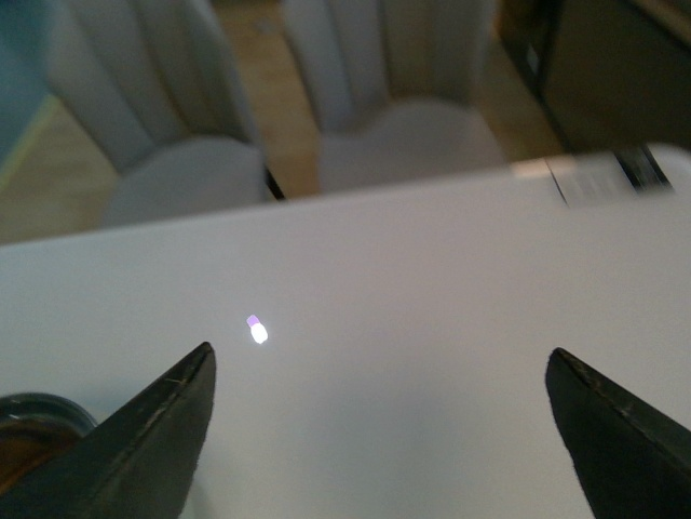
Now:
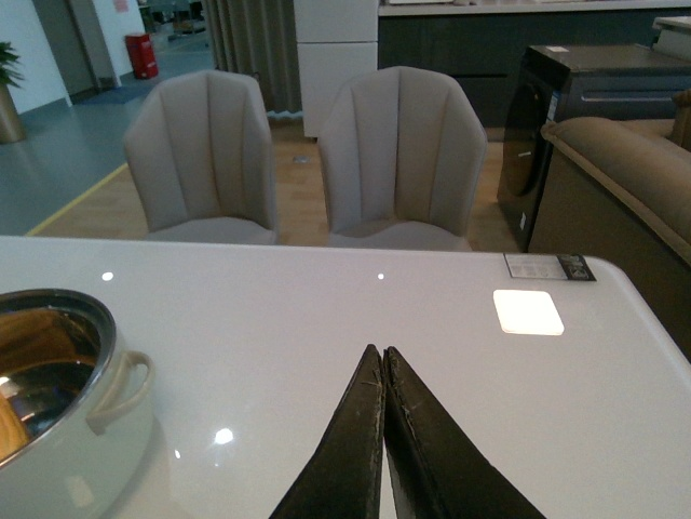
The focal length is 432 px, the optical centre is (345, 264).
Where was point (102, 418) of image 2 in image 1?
out of view
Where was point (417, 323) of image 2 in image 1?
[464, 291]
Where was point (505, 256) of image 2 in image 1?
[552, 171]
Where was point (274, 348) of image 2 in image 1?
[304, 360]
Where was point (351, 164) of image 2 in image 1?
[331, 51]
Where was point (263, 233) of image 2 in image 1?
[246, 150]
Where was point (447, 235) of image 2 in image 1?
[456, 110]
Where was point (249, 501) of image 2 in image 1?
out of view
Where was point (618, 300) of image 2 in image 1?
out of view
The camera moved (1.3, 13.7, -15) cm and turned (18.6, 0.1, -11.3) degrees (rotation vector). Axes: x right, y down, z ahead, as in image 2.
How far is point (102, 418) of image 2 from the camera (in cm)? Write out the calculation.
Match in image 1: out of view, so can't triangulate
Depth: about 34.0 cm
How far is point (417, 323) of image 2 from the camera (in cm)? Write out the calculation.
Match in image 1: (464, 291)
Lens distortion: small
Without the rotation = (464, 291) rotated by (-18.6, -0.1, 11.3) degrees = (451, 465)
Shift in y = 465 - 323 = 142 px
Pixels from centre = 465 - 264 = 201 px
Depth = (focal length * move down - pixels from centre * move ahead) / shift = (432 * 13.7 - 201 * (-15)) / 142 = (5918.4 - (-3015)) / 142 = 8933.4 / 142 = 62.9 cm
